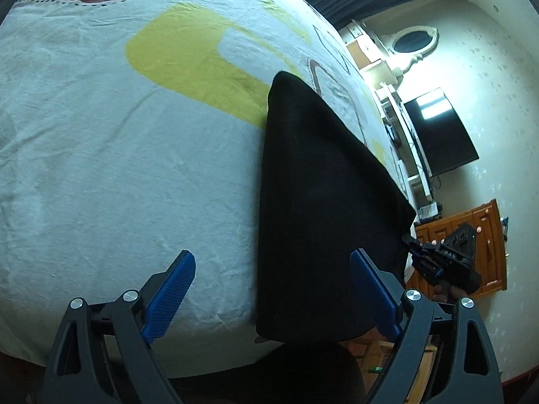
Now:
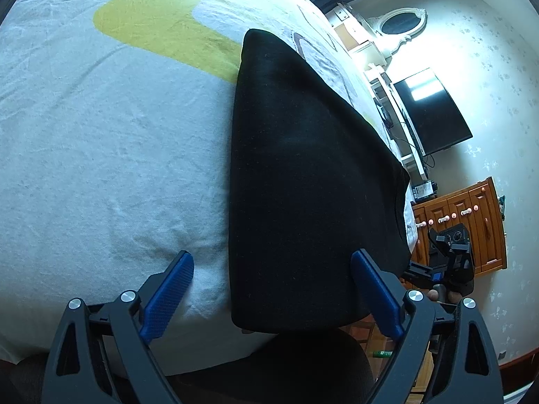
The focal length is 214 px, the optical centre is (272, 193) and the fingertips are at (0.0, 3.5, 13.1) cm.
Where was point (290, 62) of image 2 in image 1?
[313, 109]
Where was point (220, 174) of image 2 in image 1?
[246, 214]
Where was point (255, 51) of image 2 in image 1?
[282, 99]
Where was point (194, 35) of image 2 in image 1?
[221, 74]
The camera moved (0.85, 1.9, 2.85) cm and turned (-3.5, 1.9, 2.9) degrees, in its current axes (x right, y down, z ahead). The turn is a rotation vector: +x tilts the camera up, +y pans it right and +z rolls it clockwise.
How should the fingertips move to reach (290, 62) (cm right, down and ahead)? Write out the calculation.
In image 1: (313, 109)
Lens distortion: too large to triangulate
Depth ≈ 16.7 cm
Right of the camera ≈ 1.6 cm
Down from the camera ≈ -11.8 cm
From the fingertips = (right, down, depth) − fingertips = (1.6, -11.8, 16.7) − (0.0, 3.5, 13.1) = (1.6, -15.3, 3.6) cm
Between the fingers? no
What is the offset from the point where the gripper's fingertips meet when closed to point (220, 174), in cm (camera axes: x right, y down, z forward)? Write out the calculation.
In image 1: (246, 214)
Lens distortion: small
Corrected for the turn = (246, 214) rotated by (3.5, -1.9, -2.9) degrees = (240, 202)
Parallax in y = 202 − 174 = 28 px
Pixels from centre = 202 − 193 = 9 px
Depth = (focal length × move down − pixels from centre × move ahead) / parallax = (214 × 1.9 − 9 × 2.85) / 28 = (406.6 − 25.65) / 28 = 380.95 / 28 = 13.6 cm
Right of the camera = (x − centre x) × depth / focal length = (220 − 272) × 13.6 / 214 = -3.3 cm
Down from the camera = (y − centre y) × depth / focal length = (174 − 193) × 13.6 / 214 = -1.2 cm
From the fingertips = (right, down, depth) − fingertips = (-3.3, -1.2, 13.6) − (0.0, 3.5, 13.1) = (-3.3, -4.7, 0.5) cm
Between the fingers? no
